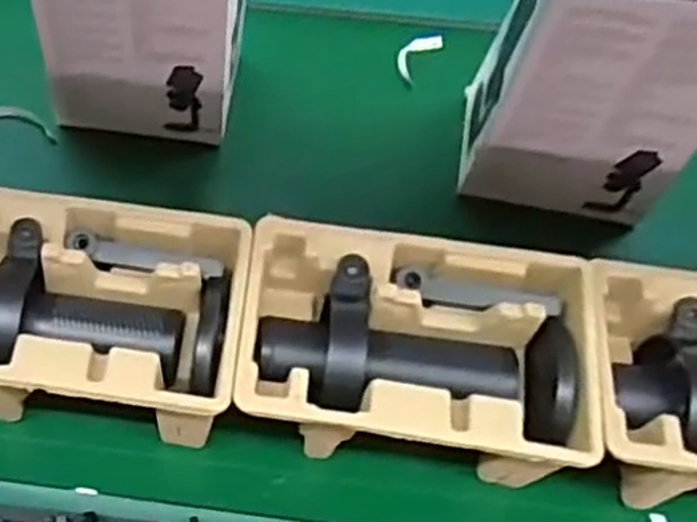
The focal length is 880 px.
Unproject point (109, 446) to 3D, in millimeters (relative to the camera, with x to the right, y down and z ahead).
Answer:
(-181, 140, 632)

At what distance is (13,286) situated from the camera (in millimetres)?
559

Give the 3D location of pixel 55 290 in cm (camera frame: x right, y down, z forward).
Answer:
(-20.8, 2.1, 59.0)

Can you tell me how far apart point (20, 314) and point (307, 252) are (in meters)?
0.20

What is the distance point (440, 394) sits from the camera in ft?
1.88

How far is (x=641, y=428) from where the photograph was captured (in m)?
0.60

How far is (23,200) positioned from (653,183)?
49.1 cm

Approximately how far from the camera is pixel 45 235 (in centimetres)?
59.0

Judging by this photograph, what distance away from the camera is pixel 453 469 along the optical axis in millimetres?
661

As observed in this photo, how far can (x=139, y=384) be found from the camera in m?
0.54

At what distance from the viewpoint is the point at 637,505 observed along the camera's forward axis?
65.9 cm

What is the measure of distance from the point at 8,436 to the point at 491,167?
46.0 centimetres

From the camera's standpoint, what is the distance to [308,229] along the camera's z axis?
24.21 inches

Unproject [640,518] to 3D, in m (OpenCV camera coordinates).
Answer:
(0.198, 0.184, 0.668)

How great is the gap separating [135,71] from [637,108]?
1.229 feet

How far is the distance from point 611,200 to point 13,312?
0.49 meters

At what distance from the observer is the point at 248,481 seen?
2.100 ft
